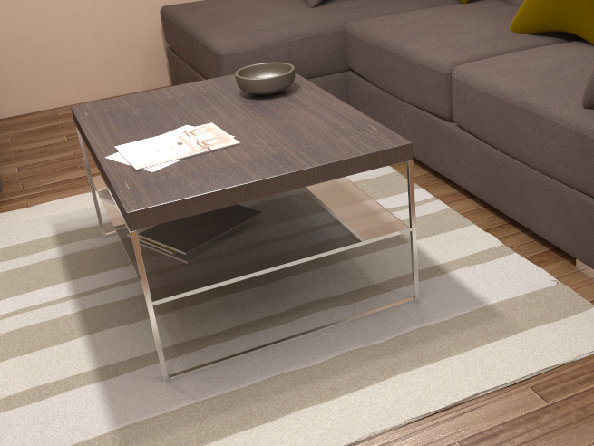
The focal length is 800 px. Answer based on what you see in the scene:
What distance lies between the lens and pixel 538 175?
2744 millimetres

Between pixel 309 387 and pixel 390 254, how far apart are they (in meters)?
0.80

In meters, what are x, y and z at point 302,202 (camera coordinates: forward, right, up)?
(2.78, 0.02, 0.07)

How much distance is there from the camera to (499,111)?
112 inches

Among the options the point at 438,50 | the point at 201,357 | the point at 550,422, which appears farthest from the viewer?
the point at 438,50

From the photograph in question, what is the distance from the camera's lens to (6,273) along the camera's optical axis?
10.2 feet

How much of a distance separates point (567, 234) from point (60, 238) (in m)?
1.99

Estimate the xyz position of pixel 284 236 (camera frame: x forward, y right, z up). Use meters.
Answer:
(2.57, -0.04, -0.04)

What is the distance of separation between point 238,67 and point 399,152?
1.68m

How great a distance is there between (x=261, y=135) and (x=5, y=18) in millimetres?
2871

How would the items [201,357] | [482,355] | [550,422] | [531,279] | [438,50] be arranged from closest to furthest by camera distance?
[550,422] < [482,355] < [201,357] < [531,279] < [438,50]

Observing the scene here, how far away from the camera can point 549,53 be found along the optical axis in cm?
308

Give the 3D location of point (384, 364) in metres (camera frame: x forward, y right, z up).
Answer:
(2.33, 0.26, -0.41)

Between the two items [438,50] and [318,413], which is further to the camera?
[438,50]

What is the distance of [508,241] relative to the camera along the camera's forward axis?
9.62 feet

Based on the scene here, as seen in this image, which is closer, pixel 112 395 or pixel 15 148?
pixel 112 395

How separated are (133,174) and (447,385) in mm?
1088

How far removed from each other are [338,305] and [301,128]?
59 centimetres

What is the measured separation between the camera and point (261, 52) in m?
3.88

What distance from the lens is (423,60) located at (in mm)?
3298

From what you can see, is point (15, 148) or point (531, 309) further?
point (15, 148)

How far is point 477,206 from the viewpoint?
322 cm

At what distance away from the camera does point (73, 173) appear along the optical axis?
159 inches
